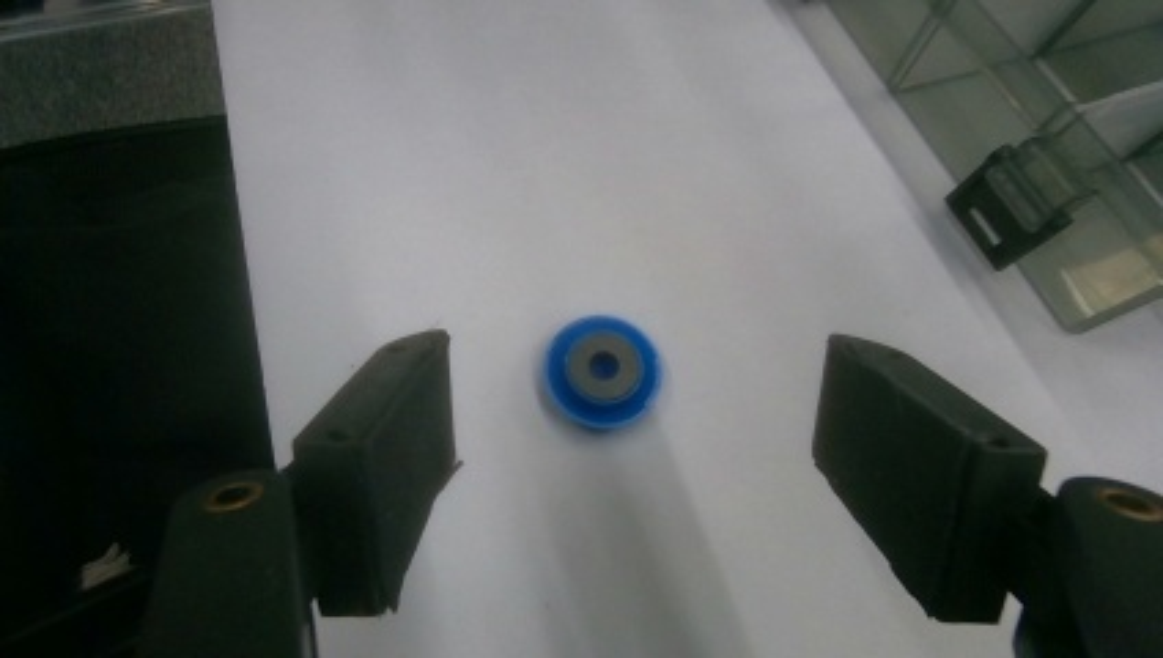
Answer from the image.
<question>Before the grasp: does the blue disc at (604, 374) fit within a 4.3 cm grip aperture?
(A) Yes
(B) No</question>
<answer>A</answer>
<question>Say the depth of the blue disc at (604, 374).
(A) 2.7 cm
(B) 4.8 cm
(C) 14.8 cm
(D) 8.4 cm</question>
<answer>C</answer>
